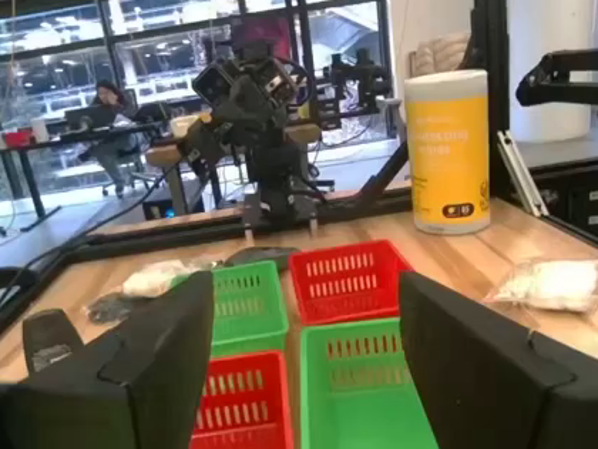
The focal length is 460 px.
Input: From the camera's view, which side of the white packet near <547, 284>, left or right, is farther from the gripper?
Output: Right.
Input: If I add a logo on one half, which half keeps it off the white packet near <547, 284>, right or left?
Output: Left.
